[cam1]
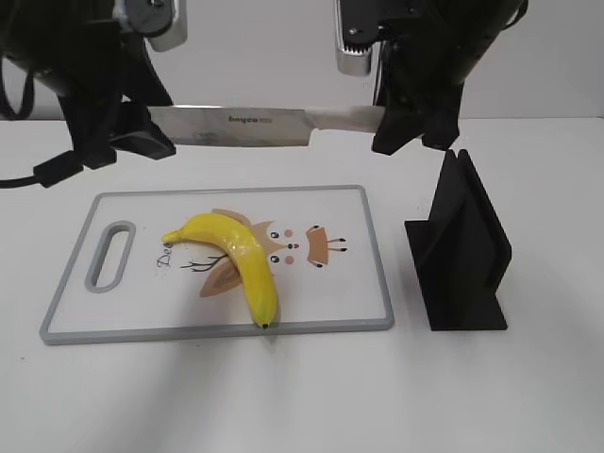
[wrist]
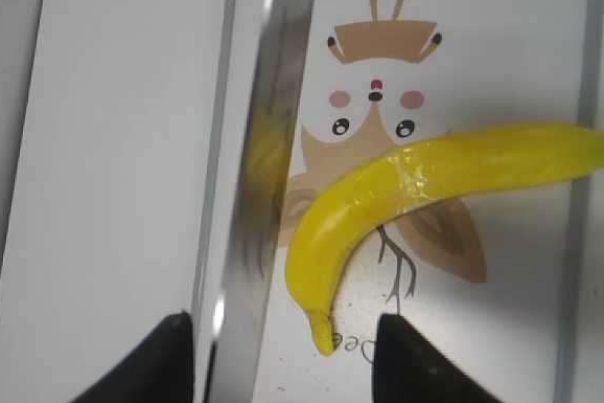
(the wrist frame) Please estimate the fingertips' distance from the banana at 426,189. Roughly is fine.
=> 0.17 metres
